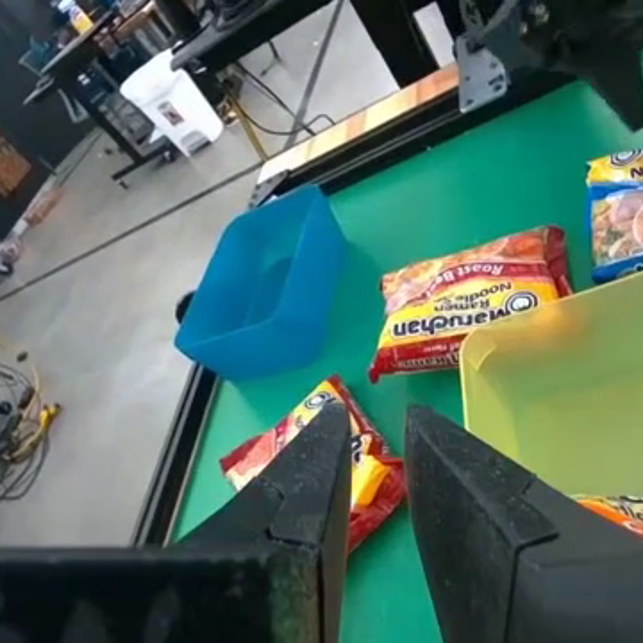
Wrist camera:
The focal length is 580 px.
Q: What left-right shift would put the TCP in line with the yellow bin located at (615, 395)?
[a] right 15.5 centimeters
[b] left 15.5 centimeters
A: a
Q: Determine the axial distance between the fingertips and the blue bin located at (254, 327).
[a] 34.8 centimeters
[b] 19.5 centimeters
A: a
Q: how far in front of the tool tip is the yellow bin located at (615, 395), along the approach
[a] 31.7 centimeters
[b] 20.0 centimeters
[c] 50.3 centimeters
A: b
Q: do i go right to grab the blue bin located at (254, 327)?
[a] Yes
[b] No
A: b
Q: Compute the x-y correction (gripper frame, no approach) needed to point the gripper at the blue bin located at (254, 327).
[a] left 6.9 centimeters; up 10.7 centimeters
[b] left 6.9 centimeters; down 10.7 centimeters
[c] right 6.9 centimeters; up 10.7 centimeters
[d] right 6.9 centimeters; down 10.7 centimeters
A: b
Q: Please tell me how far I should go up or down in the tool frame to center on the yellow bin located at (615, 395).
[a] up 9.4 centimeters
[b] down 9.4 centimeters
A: b
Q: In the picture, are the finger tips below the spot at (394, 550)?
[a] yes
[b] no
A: b
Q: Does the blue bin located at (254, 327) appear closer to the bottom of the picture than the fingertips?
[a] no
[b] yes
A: a
